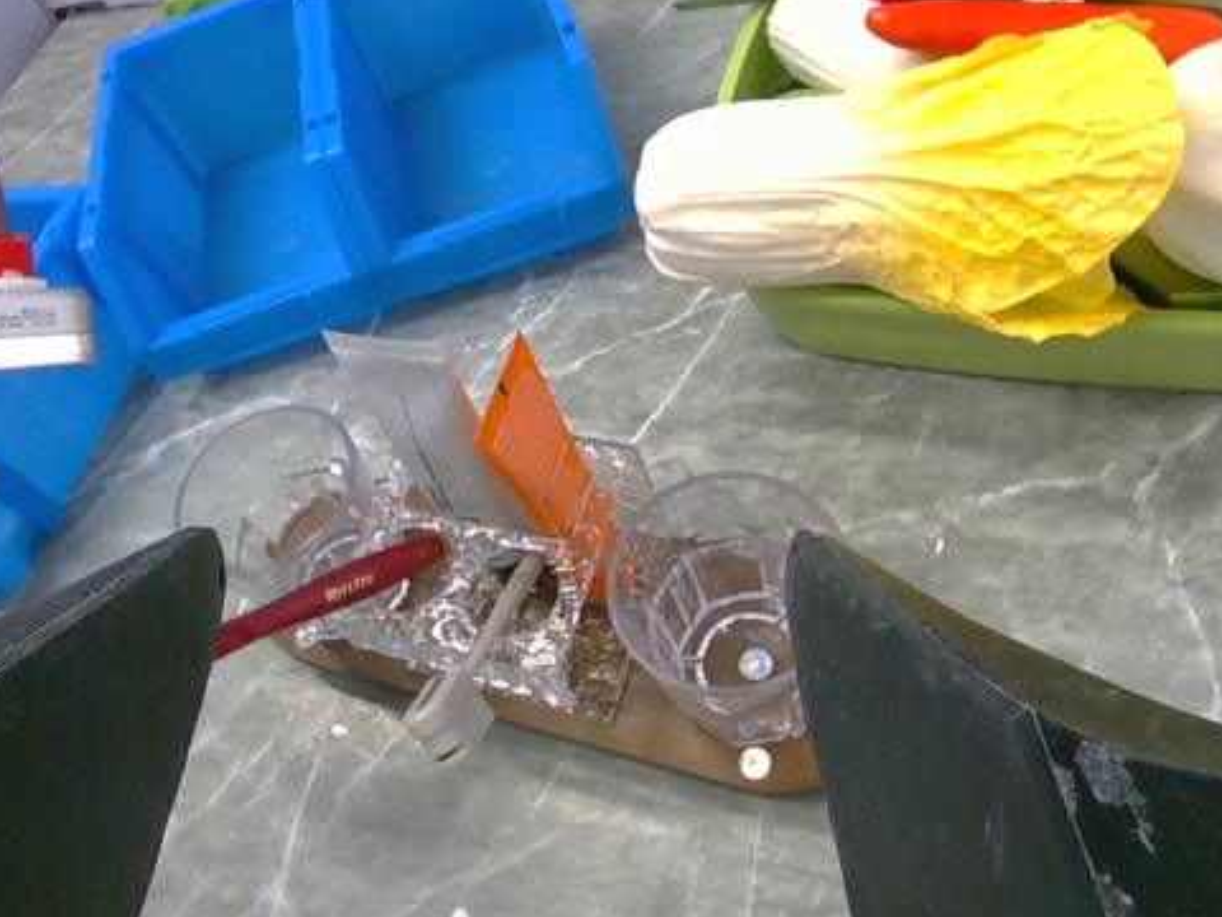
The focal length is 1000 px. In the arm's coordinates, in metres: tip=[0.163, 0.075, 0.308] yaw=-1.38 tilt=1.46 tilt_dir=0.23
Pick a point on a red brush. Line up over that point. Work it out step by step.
Red brush: pixel (375, 574)
Spot straight below the gripper: (749, 886)
Offset right in the picture ≈ -0.116 m
Offset up in the picture ≈ 0.097 m
Picture right, in the arm's axes = (cos(yaw), sin(yaw)) = (cos(-1.38), sin(-1.38)) = (0.190, -0.982)
Picture up, in the arm's axes = (-sin(yaw), cos(yaw)) = (0.982, 0.190)
Move = offset right × picture right + offset up × picture up = -0.116 × (0.190, -0.982) + 0.097 × (0.982, 0.190) = (0.073, 0.132) m
Goal = tip + move = (0.163, 0.075) + (0.073, 0.132) = (0.236, 0.207) m
Length of the move = √(0.073² + 0.132²) = 0.151 m
Already lined up (within 0.02 m)? 0.151 ≥ 0.02, so no
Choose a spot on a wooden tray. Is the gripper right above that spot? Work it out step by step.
Wooden tray: pixel (653, 734)
Spot straight below the gripper: (749, 886)
Offset right in the picture ≈ -0.030 m
Offset up in the picture ≈ 0.056 m
Picture right, in the arm's axes = (cos(yaw), sin(yaw)) = (cos(-1.38), sin(-1.38)) = (0.190, -0.982)
Picture up, in the arm's axes = (-sin(yaw), cos(yaw)) = (0.982, 0.190)
Move = offset right × picture right + offset up × picture up = -0.030 × (0.190, -0.982) + 0.056 × (0.982, 0.190) = (0.049, 0.040) m
Goal = tip + move = (0.163, 0.075) + (0.049, 0.040) = (0.212, 0.115) m
Length of the move = √(0.049² + 0.040²) = 0.063 m
Lined up (within 0.02 m)? 0.063 ≥ 0.02, so no
